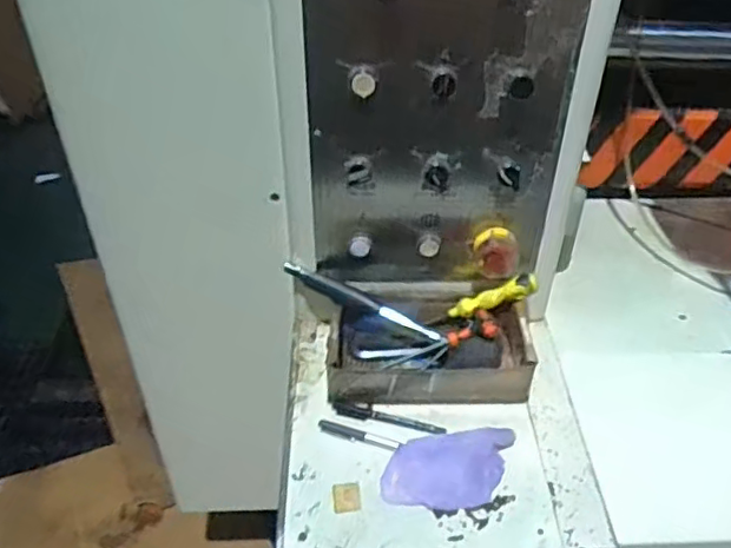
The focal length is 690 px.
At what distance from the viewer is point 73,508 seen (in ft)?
5.318

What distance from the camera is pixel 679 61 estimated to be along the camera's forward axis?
110.2cm

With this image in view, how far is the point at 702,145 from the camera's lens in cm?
112.2

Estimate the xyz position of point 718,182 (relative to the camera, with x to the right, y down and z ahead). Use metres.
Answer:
(0.620, -0.160, 1.189)

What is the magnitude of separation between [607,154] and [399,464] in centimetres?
68.0

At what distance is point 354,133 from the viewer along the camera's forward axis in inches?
30.75

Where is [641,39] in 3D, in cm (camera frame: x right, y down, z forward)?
(42.3, -35.4, 106.2)

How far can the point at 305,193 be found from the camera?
2.761 ft

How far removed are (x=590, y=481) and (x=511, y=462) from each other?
9.0 cm

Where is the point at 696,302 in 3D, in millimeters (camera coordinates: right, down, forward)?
(492, 42, 990)

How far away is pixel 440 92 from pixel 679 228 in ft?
2.025

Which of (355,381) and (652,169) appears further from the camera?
(652,169)

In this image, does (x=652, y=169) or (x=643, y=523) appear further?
(x=652, y=169)

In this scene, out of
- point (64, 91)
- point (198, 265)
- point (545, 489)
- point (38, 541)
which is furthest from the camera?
point (38, 541)

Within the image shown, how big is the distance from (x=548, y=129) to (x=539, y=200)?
9.2cm

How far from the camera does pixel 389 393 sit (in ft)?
2.683

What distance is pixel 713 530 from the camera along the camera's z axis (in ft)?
2.824

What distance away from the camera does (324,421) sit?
0.801 m

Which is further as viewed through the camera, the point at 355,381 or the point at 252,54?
the point at 252,54

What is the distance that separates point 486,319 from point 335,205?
228 mm

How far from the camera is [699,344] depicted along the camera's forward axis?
3.051ft

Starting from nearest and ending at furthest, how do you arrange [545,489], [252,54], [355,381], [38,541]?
[545,489] → [355,381] → [252,54] → [38,541]

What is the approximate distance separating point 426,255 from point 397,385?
17.3 centimetres
